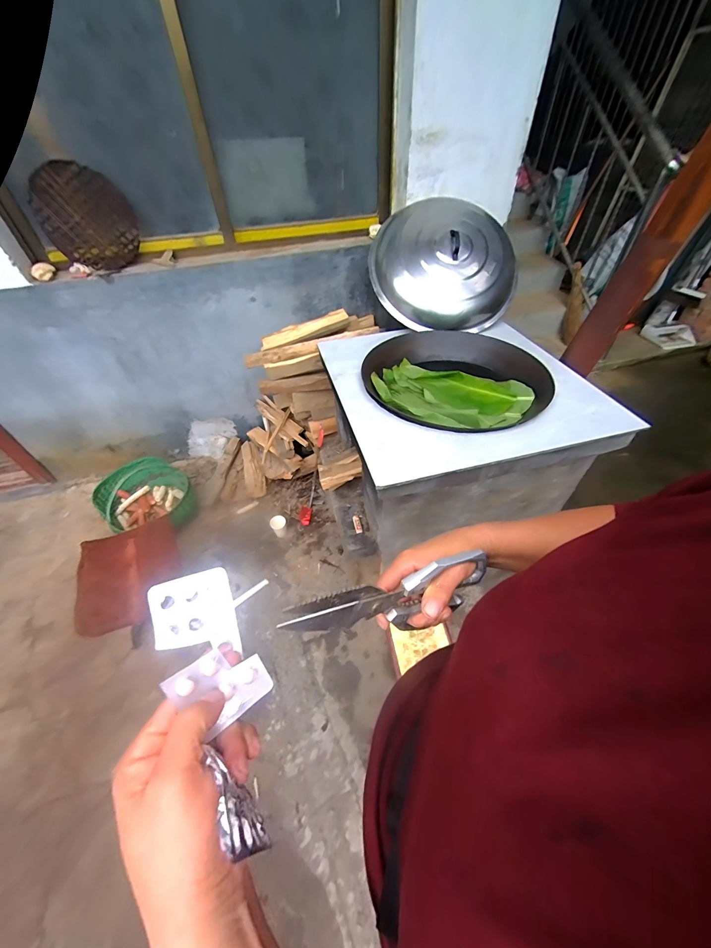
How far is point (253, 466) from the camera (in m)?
1.725
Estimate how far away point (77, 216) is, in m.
1.190
